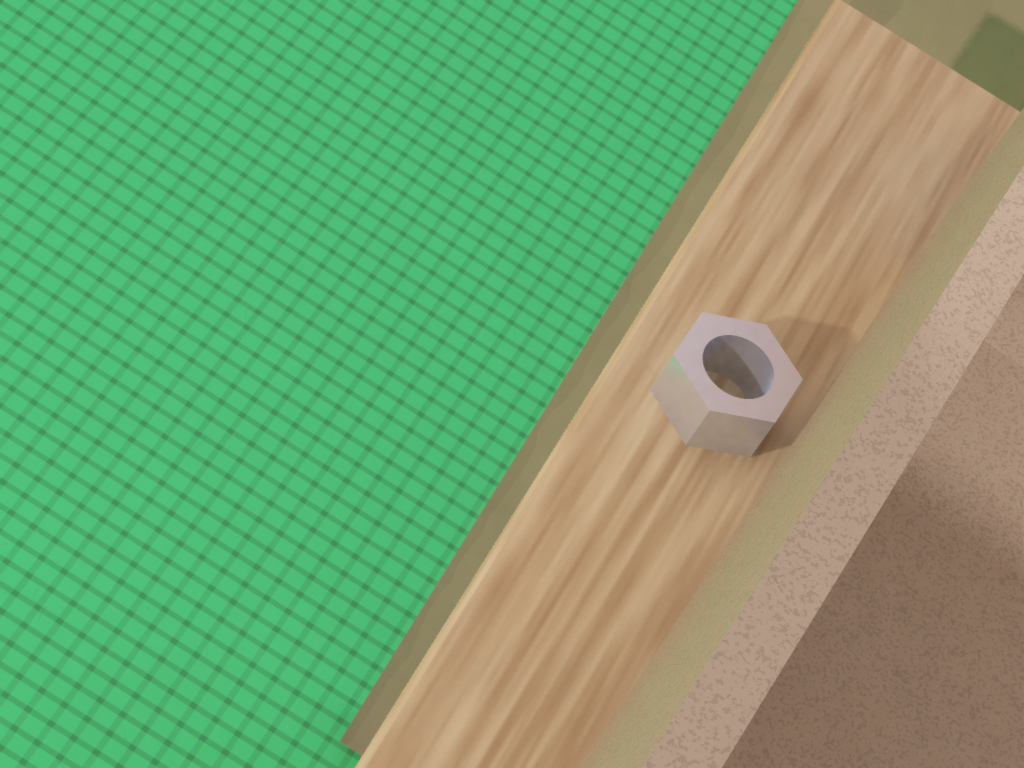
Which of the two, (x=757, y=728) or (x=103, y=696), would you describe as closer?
(x=757, y=728)

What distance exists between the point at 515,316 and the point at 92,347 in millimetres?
229

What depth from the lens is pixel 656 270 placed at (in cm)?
120.1

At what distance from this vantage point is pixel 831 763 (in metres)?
0.81

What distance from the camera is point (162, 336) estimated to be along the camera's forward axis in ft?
5.19

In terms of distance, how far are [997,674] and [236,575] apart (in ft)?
2.36

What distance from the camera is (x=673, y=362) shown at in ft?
2.79

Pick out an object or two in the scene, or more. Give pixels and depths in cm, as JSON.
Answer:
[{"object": "nut", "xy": [741, 364], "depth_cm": 87.0}]

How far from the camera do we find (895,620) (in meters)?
0.84

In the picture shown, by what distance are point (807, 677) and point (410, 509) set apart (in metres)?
0.76

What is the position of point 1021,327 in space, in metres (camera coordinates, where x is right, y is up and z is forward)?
(0.142, 0.016, 0.903)

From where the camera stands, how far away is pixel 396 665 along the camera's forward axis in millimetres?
1429

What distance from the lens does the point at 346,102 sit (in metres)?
1.71

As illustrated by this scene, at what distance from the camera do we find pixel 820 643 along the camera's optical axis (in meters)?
0.83

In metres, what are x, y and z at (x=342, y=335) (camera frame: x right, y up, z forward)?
(-0.085, 0.024, 1.622)

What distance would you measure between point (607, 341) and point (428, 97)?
0.52 m

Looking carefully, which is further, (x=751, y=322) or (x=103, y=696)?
(x=103, y=696)

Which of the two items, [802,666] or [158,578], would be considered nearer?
[802,666]
